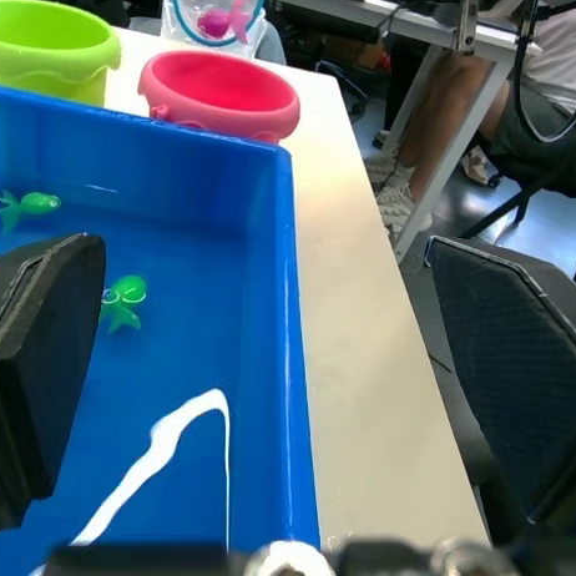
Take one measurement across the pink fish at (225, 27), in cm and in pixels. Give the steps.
Actual span ≈ 5.1 cm
Edges: (210, 36), (249, 14)
Span in pixels = sqrt((249 - 210)^2 + (36 - 14)^2) = 45 px
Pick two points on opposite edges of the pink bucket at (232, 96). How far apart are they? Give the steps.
Actual span ≈ 10.4 cm
Edges: (141, 77), (298, 110)
Span in pixels = sqrt((298 - 141)^2 + (110 - 77)^2) = 160 px
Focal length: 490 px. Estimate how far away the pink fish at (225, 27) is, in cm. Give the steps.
Distance from the camera = focal length * actual span / span in pixels = 490 * 5.1 / 45 = 55.5 cm
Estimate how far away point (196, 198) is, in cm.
31.3
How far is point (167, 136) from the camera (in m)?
0.29
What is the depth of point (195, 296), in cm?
28.0
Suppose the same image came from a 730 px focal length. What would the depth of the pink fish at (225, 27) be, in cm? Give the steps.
Distance from the camera = focal length * actual span / span in pixels = 730 * 5.1 / 45 = 82.7 cm
